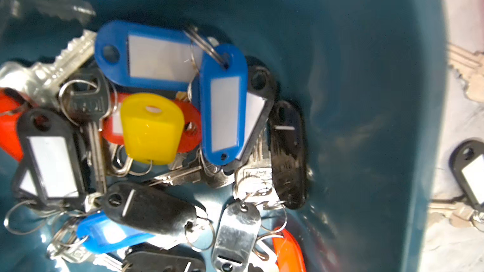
Would a 0.0095 m gap between the fingers be wide enough for the yellow-tagged key at 151,116? (Y/N)
N

The yellow-tagged key at 151,116 is where the black-tagged key at 287,131 has to end up. Which way does it move, left or right?
left

